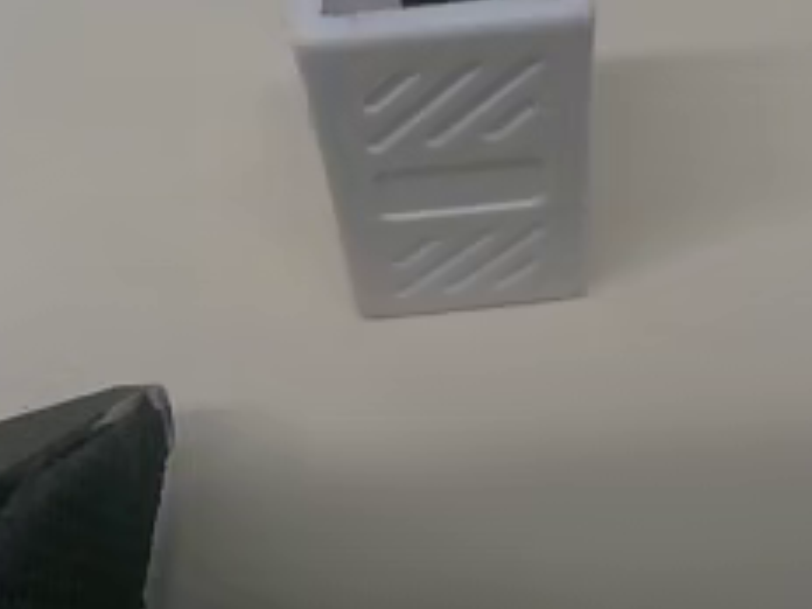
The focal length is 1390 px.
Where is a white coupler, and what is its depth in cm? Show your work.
Position in the image: (442, 82)
Edges: (310, 98), (588, 70)
Apparent span = sqrt((588 - 310)^2 + (98 - 70)^2) = 279 px
Physical span: about 1.8 cm
Depth = focal length * physical span / apparent span = 1390 * 1.8 / 279 = 9.0 cm
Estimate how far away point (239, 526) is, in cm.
10.3
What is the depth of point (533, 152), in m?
0.097
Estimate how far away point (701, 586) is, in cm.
10.1
